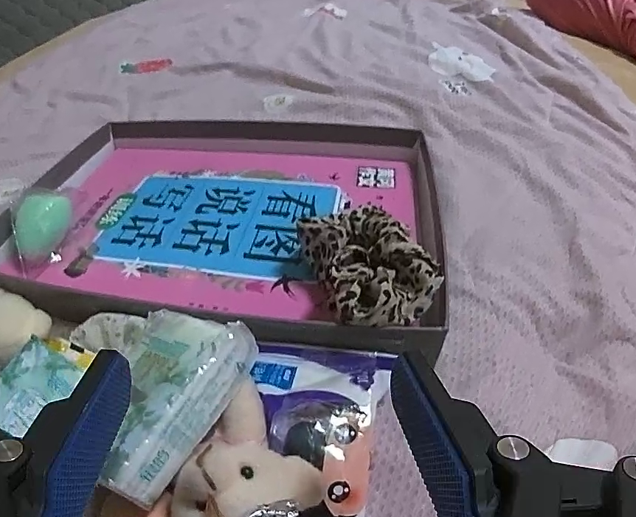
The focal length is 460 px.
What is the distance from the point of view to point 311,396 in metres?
0.18

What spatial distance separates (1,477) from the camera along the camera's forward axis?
58mm

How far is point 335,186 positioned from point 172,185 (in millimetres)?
136

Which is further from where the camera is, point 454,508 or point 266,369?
point 266,369

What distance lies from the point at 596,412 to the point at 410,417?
0.562ft

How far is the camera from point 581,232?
1.011 ft

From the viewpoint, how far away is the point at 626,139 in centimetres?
42.7

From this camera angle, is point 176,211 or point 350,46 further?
point 350,46

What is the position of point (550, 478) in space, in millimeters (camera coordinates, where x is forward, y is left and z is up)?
(69, -44, -40)

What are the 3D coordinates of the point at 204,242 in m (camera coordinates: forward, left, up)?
(0.304, 0.077, 0.011)

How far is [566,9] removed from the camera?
31.33 inches

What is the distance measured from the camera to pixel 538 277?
0.926 ft

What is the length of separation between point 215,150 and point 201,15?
475mm

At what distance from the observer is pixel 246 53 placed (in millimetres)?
578

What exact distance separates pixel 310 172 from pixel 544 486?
33.3cm

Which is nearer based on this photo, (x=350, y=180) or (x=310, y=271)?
(x=310, y=271)

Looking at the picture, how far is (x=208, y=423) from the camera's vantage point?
15.3cm

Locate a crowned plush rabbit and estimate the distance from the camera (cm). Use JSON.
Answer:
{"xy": [242, 477], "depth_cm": 13.7}
